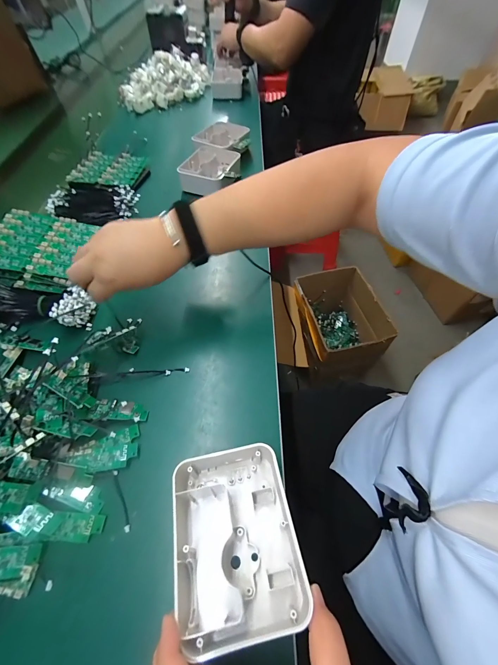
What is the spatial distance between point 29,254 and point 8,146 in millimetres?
1049

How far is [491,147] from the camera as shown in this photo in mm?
197

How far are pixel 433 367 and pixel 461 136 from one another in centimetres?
20.3

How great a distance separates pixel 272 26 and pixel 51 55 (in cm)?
92.3

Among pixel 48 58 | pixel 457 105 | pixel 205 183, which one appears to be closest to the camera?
pixel 205 183

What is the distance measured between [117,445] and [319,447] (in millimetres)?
338

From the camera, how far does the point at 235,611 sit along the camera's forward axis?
0.214 metres

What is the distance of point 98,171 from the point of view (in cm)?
58.7

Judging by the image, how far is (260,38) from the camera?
773mm

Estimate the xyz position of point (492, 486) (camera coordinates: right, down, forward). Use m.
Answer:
(0.164, 0.103, 0.178)

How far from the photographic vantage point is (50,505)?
0.848 ft

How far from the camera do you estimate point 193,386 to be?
1.114ft

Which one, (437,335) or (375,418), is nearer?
(375,418)

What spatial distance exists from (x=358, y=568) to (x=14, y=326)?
54.8 cm

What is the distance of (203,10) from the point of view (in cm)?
117.8

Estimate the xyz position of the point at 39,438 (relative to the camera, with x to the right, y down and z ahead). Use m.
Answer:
(-0.212, 0.107, 0.269)

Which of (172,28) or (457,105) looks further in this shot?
(457,105)

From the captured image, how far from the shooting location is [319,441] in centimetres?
48.7

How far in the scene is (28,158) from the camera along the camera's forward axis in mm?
1147

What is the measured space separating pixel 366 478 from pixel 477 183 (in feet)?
1.106

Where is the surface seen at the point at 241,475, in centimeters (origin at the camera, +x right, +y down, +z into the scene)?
(-0.8, 15.0, 27.9)

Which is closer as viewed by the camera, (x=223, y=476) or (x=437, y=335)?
(x=223, y=476)

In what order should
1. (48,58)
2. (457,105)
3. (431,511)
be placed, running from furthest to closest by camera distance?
(457,105), (48,58), (431,511)
